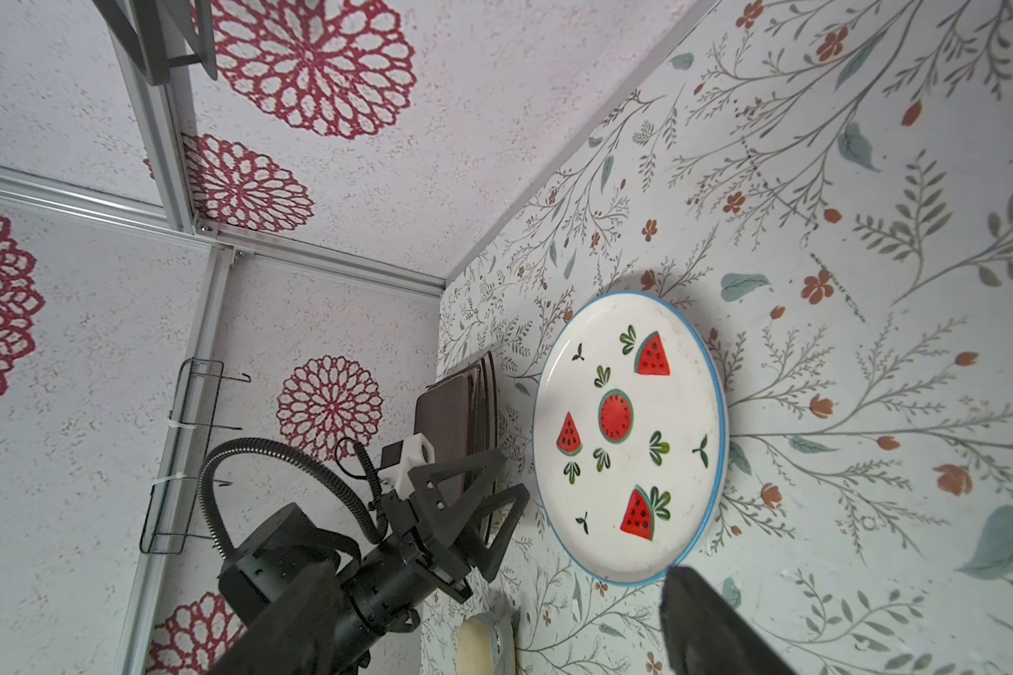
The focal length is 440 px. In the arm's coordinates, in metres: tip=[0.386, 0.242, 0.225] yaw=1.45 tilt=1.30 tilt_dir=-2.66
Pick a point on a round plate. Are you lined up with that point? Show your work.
Round plate: at (628, 425)
Spot straight below the gripper: (945, 576)
Gap right in the image ≈ -0.160 m
Gap up in the image ≈ 0.099 m
Image right, in the arm's axes = (cos(yaw), sin(yaw)) = (cos(1.45), sin(1.45)) = (0.121, 0.993)
Image up, in the arm's axes = (-sin(yaw), cos(yaw)) = (-0.993, 0.121)
Move = gap right × image right + gap up × image up = -0.160 × (0.121, 0.993) + 0.099 × (-0.993, 0.121) = (-0.118, -0.147) m
New position = tip + move = (0.386, 0.242) + (-0.118, -0.147) = (0.268, 0.095) m
Length of the move = √((-0.118)² + (-0.147)²) = 0.189 m
Lined up (within 0.02 m)? 0.189 ≥ 0.02, so no
